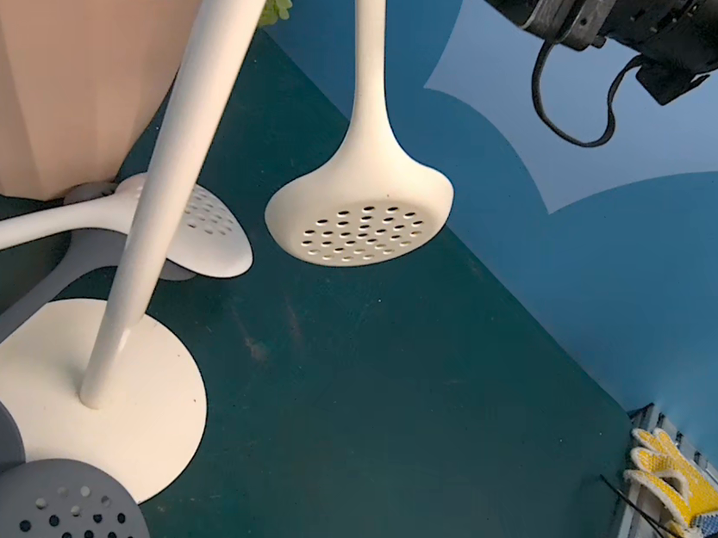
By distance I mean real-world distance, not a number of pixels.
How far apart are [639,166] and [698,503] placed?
333mm

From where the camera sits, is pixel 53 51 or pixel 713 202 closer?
pixel 53 51

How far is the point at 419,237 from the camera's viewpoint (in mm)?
289

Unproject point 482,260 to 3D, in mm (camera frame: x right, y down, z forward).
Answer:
(159, -8, 733)

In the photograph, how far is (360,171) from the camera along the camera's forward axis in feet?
0.817

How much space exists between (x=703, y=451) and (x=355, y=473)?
0.493m

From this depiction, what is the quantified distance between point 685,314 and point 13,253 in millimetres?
646

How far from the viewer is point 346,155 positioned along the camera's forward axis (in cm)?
24.8

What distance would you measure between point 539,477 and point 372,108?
40.7 cm

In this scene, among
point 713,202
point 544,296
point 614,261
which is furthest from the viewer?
point 544,296

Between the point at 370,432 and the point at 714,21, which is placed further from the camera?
the point at 370,432

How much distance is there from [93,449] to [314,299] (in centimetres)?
21.3

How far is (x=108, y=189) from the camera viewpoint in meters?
0.429

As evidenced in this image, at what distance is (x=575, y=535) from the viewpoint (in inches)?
19.97

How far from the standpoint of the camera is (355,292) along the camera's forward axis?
0.538 metres

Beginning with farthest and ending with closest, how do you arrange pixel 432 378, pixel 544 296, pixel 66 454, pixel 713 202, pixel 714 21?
pixel 544 296 → pixel 713 202 → pixel 432 378 → pixel 66 454 → pixel 714 21

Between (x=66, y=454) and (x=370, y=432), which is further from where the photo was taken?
(x=370, y=432)

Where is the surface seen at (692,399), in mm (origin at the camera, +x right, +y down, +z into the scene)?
(395, 146, 667)

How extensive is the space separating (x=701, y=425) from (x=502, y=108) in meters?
0.421

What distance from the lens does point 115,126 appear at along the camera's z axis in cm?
39.3

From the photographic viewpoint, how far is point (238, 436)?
0.398 meters

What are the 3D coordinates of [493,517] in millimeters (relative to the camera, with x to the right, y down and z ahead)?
(112, 192, 470)

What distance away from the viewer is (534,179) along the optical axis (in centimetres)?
66.6
